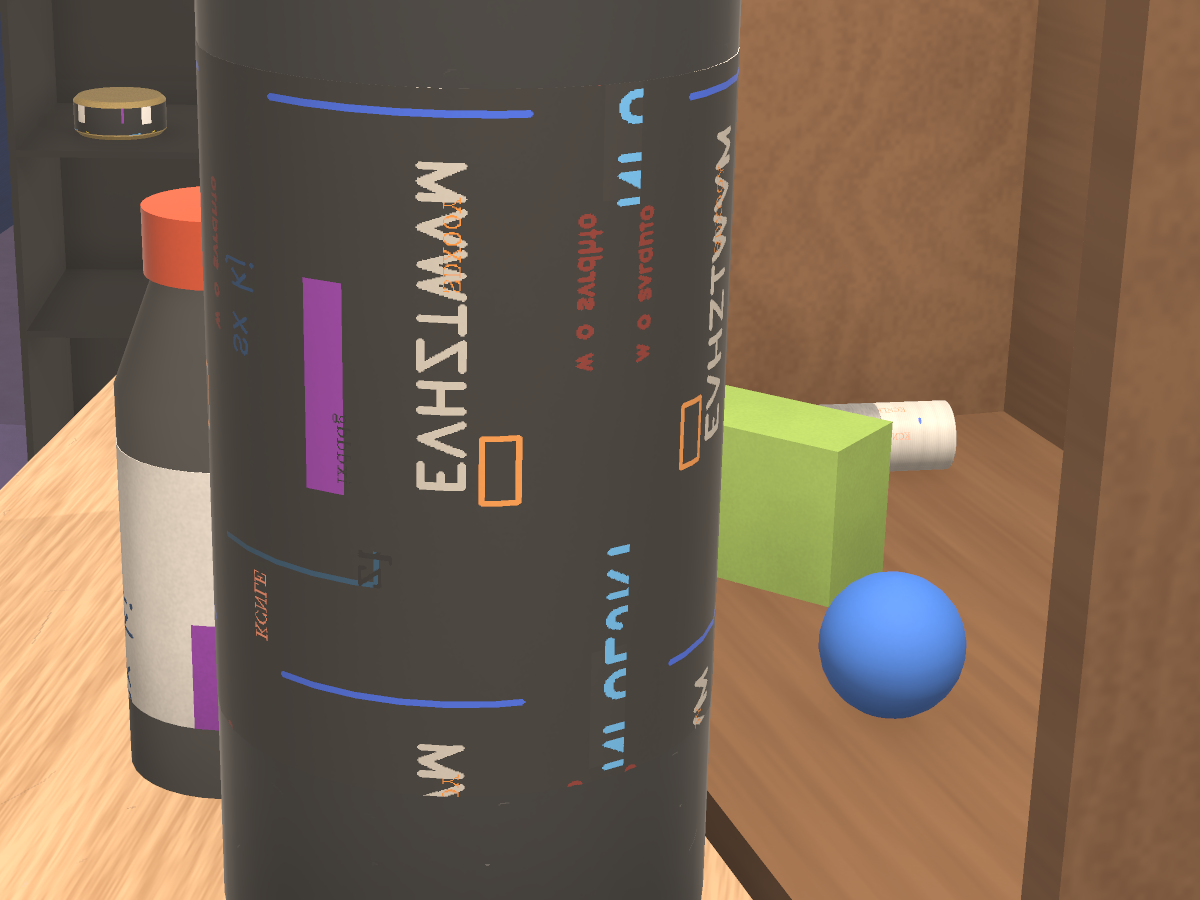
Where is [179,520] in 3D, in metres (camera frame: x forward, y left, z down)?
(0.439, 0.079, 0.013)

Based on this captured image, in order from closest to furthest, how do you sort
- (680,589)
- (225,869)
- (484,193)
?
(484,193) → (680,589) → (225,869)

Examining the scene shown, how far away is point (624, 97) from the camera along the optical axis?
1.137 feet

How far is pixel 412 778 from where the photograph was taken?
0.38 meters

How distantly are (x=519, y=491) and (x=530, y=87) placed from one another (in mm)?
63

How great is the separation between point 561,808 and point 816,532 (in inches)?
6.32

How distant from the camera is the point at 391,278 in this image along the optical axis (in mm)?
349

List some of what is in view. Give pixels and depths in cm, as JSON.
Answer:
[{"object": "ball", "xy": [892, 645], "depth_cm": 46.0}]

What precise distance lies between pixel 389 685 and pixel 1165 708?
0.13 m

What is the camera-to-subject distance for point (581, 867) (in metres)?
0.39

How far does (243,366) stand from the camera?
1.210ft

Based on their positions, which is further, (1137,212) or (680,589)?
(680,589)

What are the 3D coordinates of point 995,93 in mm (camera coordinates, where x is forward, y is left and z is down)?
(635, -108, -97)

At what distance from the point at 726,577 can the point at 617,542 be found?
0.18 metres

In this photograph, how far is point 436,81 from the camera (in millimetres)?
338

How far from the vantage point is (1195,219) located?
0.28 metres

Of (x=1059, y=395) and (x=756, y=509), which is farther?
(x=1059, y=395)

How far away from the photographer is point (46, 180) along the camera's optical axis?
225.0 centimetres
